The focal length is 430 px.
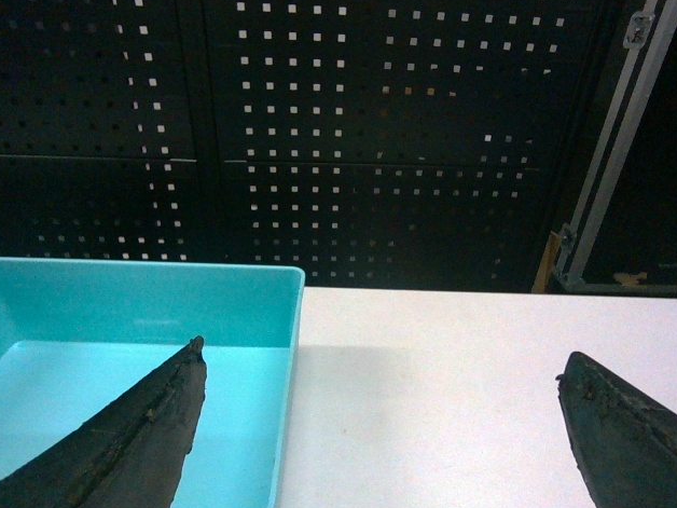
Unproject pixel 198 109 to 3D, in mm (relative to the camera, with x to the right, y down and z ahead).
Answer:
(-230, -238, 715)

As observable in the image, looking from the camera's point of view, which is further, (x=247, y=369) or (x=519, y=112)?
(x=519, y=112)

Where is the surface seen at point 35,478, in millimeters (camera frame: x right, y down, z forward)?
(-44, 33, 63)

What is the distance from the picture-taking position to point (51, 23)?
651 millimetres

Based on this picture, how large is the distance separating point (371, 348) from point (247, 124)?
456mm

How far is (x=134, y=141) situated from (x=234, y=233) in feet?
0.762

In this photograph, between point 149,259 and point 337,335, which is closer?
point 337,335

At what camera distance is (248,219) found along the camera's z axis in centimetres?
81.8

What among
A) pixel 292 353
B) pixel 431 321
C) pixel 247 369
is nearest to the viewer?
pixel 292 353

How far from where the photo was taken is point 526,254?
34.38 inches

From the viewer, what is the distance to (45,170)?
2.526 feet

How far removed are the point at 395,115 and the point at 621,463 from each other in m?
0.705

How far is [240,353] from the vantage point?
17.67 inches

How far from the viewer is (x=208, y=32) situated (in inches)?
25.92

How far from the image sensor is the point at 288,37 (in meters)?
0.662

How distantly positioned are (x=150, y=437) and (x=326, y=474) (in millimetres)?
305

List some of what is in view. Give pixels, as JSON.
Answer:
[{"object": "tub", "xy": [143, 307]}]

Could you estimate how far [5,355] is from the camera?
44.2cm
